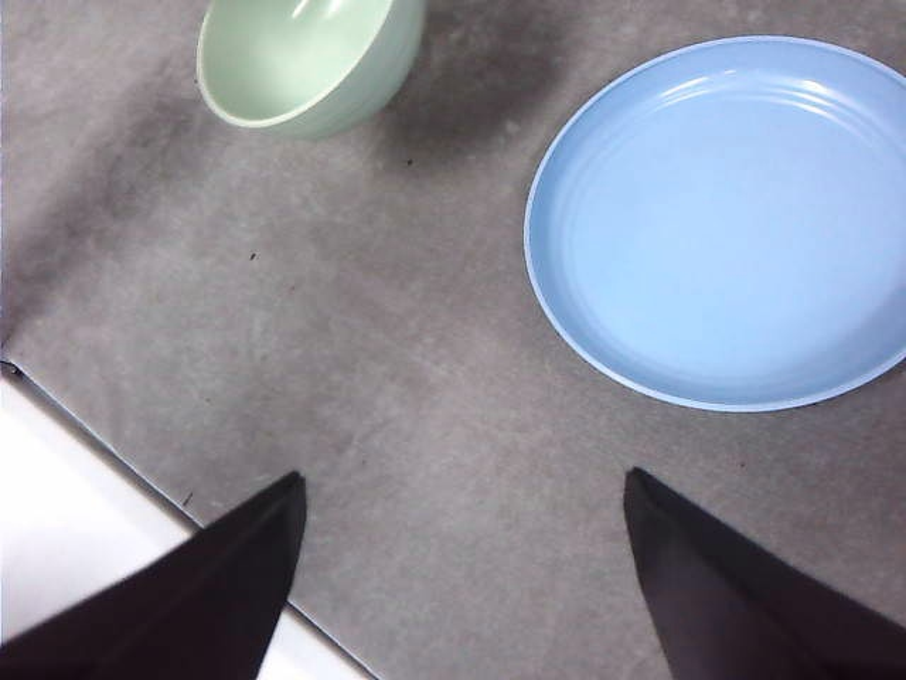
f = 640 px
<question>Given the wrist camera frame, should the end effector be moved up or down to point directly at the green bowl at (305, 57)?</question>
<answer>Up, toward the green bowl at (305, 57).</answer>
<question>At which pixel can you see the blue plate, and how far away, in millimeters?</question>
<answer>(722, 220), 327 millimetres</answer>
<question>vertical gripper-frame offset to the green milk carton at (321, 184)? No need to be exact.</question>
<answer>I don't see any green milk carton in this image.</answer>
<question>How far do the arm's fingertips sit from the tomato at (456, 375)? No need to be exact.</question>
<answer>No tomato in view, so I can't say.</answer>
